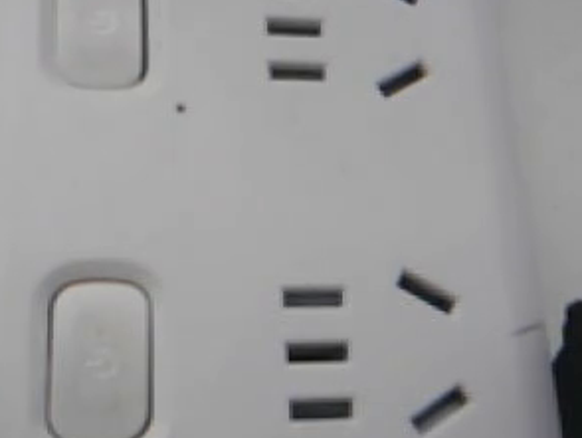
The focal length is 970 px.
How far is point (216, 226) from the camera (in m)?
0.11
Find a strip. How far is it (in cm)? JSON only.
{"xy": [258, 177], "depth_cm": 11.7}
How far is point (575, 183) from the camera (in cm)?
15.5
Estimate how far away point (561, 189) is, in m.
0.15
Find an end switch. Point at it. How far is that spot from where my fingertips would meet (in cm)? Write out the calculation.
Where the fingertips would meet: at (267, 412), depth ≈ 12.0 cm
End switch: at (99, 359), depth ≈ 10.8 cm
Forward = object depth - fingertip depth = 10.8 - 12.0 = -1.2 cm
Right of the fingertips ≈ -1.9 cm
Down from the fingertips ≈ -0.9 cm
Distance = √(forward² + right² + down²) = √((-1.2)² + (-1.9)² + (-0.9)²) = 2.4 cm
